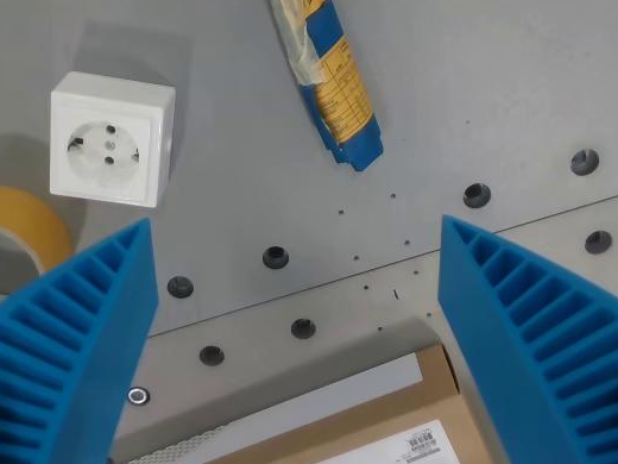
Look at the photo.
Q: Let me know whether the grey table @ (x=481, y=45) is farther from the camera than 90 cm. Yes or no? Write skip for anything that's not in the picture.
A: no
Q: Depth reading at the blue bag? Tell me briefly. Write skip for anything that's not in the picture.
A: Around 40.4 cm.
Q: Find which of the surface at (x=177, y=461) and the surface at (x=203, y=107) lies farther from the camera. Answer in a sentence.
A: It would be the surface at (x=177, y=461).
